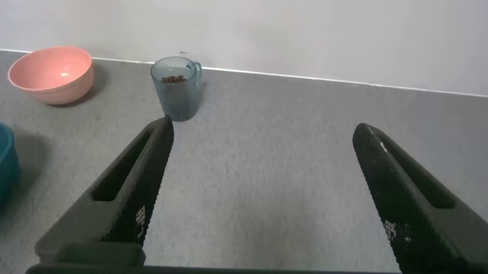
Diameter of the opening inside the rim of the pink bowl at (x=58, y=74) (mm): 138 mm
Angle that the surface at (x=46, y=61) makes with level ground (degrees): 59 deg
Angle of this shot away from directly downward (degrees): 39 deg
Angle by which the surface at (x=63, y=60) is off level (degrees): 58 deg
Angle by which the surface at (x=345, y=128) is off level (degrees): 0 deg
